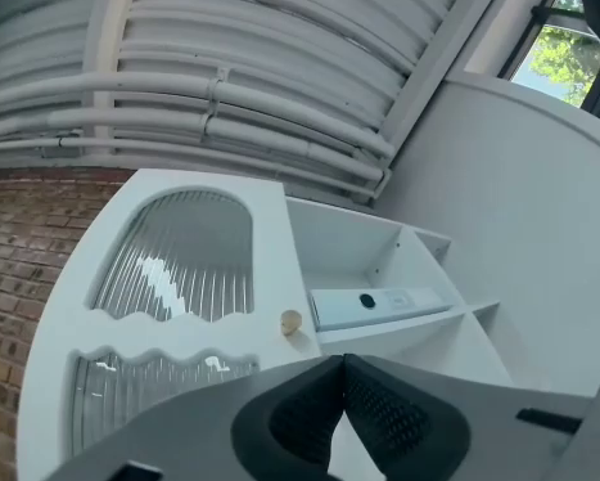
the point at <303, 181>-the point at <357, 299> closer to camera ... the point at <357, 299>
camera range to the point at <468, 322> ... 318 mm
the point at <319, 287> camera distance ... 603 mm
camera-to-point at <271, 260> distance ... 263 mm
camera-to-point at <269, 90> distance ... 1091 mm
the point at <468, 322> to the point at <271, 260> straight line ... 457 mm
